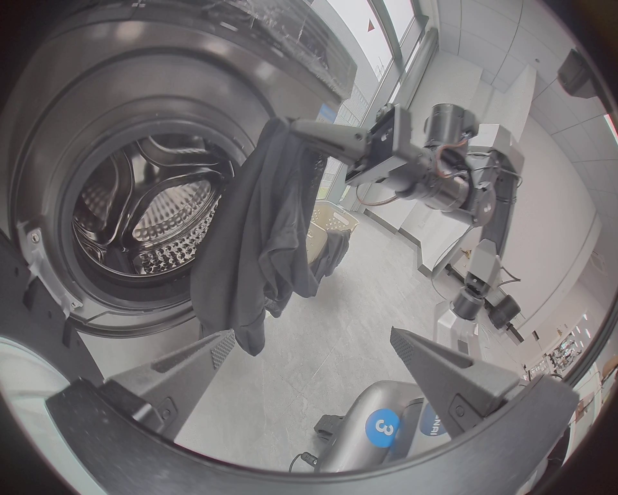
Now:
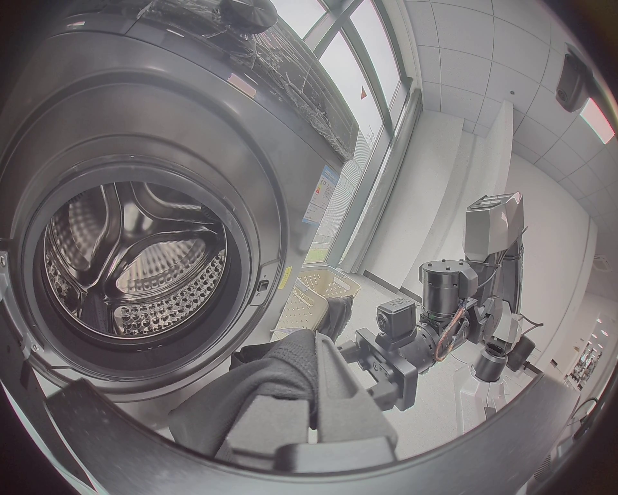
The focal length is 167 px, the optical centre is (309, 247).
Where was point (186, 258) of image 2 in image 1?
[193, 200]
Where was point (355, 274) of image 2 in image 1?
[355, 212]
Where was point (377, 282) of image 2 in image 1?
[377, 221]
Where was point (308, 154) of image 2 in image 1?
[305, 94]
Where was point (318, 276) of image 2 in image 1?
[319, 211]
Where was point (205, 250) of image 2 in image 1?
[210, 190]
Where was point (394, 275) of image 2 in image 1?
[394, 216]
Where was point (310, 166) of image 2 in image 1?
[307, 105]
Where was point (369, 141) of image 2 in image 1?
[378, 74]
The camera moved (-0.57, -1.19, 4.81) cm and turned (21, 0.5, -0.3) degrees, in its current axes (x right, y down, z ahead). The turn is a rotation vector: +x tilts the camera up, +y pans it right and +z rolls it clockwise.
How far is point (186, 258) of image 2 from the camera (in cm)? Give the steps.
In image 1: (193, 200)
Lens distortion: too large to triangulate
Depth by eye ≈ 44.6 cm
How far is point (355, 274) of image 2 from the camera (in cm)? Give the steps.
In image 1: (355, 212)
Lens distortion: small
Corrected for the turn = (355, 212) rotated by (-21, -0.5, 0.3) degrees = (353, 274)
Disparity in x = 353 - 355 = -2 px, too small to triangulate
Depth by eye ≈ 223.2 cm
